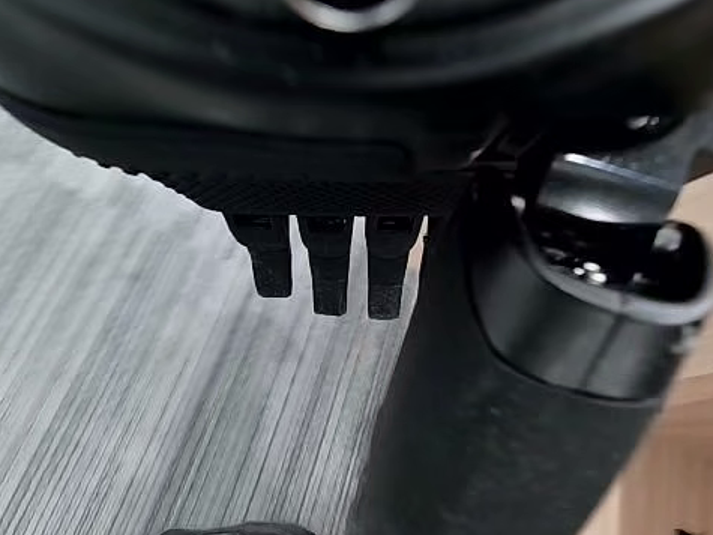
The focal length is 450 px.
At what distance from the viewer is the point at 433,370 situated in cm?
6.4

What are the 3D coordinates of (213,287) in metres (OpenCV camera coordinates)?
(-0.189, 0.028, 0.608)

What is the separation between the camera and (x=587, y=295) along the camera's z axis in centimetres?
5.1

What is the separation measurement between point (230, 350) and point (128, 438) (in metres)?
0.149

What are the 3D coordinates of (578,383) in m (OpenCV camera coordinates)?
(0.027, 0.014, 0.054)

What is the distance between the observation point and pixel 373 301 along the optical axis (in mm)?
192

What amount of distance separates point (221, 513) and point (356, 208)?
554mm

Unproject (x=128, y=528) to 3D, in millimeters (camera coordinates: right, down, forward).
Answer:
(-252, 288, 493)

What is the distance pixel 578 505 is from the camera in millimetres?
61

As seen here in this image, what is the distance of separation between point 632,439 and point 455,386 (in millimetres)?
23

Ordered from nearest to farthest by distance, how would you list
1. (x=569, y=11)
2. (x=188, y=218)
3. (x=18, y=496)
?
(x=569, y=11)
(x=18, y=496)
(x=188, y=218)

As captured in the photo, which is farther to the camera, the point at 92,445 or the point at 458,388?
the point at 92,445

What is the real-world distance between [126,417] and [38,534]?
0.138 meters

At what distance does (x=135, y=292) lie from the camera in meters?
0.578

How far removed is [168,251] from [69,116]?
591 mm

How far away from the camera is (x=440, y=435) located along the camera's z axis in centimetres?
6.3

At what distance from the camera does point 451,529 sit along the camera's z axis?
0.217 feet

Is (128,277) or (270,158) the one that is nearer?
(270,158)

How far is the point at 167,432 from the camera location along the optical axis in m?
0.534

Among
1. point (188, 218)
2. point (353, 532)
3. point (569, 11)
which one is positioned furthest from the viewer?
point (188, 218)

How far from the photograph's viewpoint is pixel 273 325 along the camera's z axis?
2.026 ft

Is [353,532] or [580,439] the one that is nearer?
[580,439]
